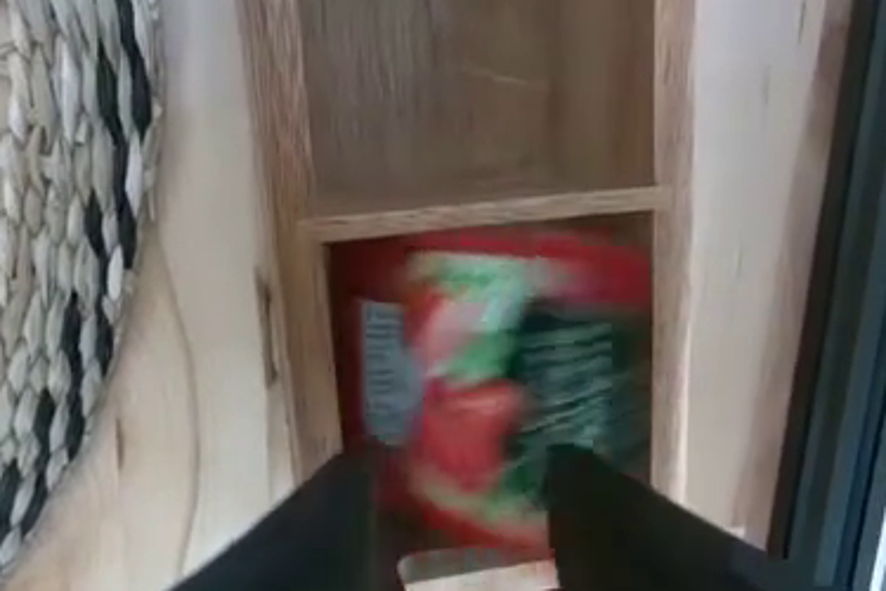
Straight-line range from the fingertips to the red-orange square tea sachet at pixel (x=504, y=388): 1.2 centimeters.
